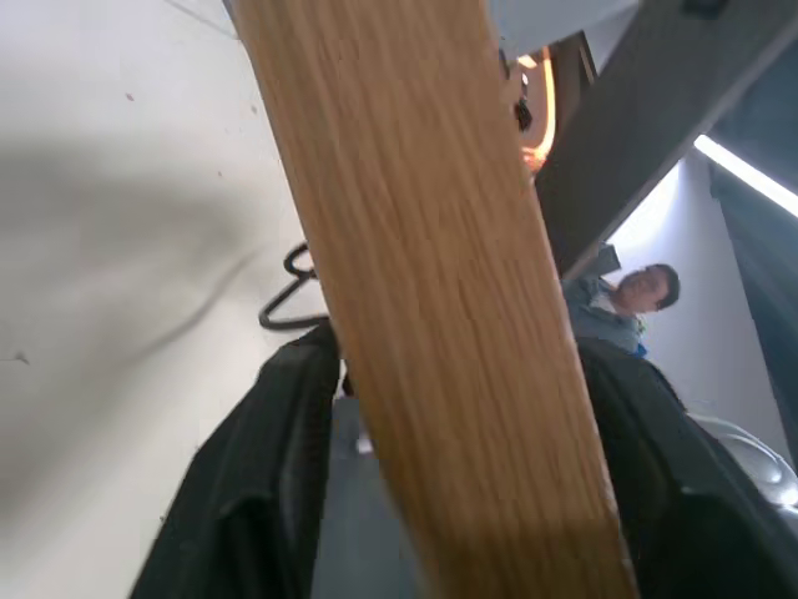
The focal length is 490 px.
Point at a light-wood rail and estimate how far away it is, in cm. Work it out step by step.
Location: (435, 311)
Endpoints: (335, 330), (553, 263)
Size in the image = sqrt((553 - 335)^2 + (330 - 263)^2) = 228 px
Actual size: about 3.5 cm
Distance = focal length * actual size / size in the image = 490 * 3.5 / 228 = 7.5 cm
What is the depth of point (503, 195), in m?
0.076
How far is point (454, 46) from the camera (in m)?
0.075
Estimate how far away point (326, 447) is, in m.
0.090
